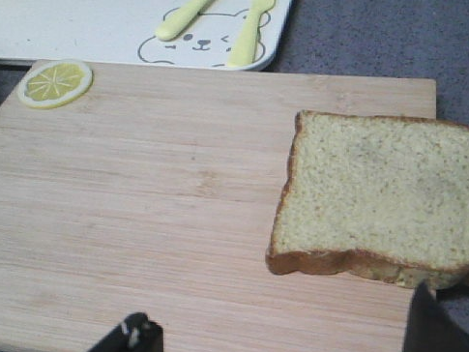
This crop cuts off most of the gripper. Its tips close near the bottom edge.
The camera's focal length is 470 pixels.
Hey, is the bread @ (x=408, y=199) within 3 inches of your fingertips right now?

No

